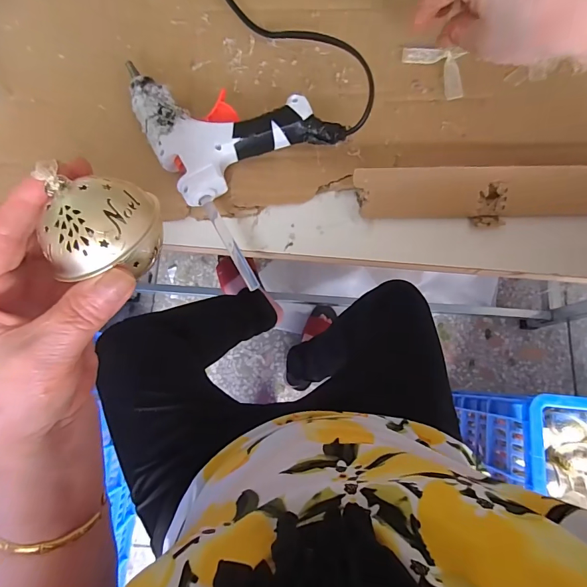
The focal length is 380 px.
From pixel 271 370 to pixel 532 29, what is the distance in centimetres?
91.3

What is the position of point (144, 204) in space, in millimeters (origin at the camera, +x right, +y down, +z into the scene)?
(-71, -42, 178)

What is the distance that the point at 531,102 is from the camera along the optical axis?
272mm

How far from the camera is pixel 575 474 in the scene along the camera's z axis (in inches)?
24.05

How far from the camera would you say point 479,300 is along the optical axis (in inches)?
40.50

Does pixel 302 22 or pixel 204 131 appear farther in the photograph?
pixel 302 22

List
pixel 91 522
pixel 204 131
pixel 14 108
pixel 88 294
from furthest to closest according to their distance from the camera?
pixel 14 108 → pixel 204 131 → pixel 91 522 → pixel 88 294

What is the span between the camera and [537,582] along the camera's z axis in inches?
6.10

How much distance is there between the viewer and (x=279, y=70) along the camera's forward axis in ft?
0.962

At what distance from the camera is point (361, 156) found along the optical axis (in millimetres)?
277

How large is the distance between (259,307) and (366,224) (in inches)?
21.22

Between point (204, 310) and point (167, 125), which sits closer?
point (167, 125)

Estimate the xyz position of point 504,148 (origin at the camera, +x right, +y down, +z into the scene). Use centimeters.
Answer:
(14.7, -10.1, 26.1)

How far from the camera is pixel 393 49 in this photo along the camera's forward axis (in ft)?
0.973

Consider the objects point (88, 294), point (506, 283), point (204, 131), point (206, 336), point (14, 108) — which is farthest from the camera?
point (506, 283)

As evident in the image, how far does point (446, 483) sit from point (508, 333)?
0.975m

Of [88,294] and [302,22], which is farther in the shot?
[302,22]

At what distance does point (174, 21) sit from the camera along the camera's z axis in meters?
0.305

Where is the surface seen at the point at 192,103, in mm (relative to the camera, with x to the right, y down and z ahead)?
(-78, -148, 292)

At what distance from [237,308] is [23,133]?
494 millimetres

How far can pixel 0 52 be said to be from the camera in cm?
29.5

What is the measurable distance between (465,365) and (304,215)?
35.64 inches

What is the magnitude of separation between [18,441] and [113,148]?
21.2 cm
